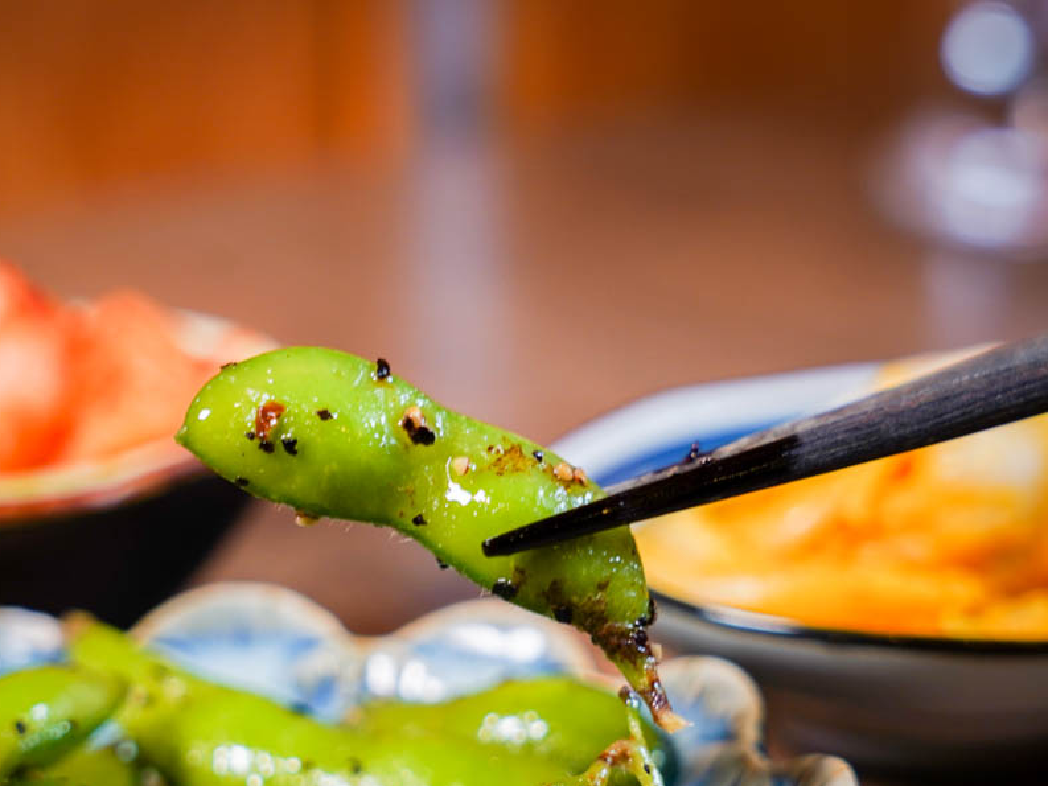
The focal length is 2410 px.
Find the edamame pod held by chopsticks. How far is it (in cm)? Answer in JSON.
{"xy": [426, 486], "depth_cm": 22.2}
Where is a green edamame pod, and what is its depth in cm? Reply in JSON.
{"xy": [291, 748], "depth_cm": 25.2}
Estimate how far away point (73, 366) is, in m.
0.317
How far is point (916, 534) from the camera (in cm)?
27.9
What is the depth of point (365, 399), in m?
0.220
